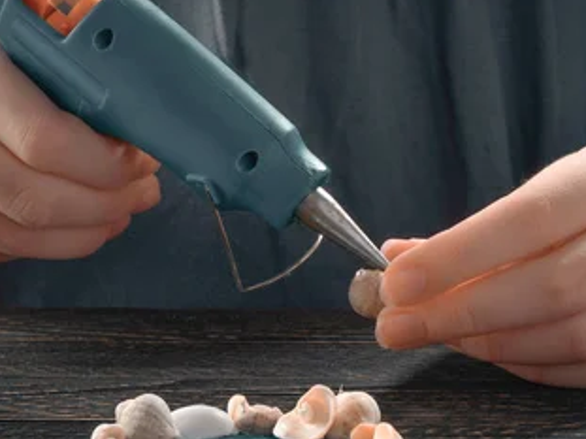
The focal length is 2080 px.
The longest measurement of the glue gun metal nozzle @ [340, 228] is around thirty-one millimetres.
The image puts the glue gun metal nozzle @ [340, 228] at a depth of six hundred seven millimetres.
